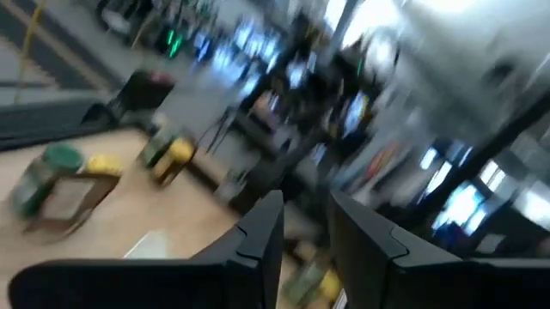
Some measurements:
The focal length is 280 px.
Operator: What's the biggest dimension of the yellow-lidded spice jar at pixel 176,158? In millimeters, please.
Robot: 117 mm
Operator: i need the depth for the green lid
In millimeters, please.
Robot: 358 mm
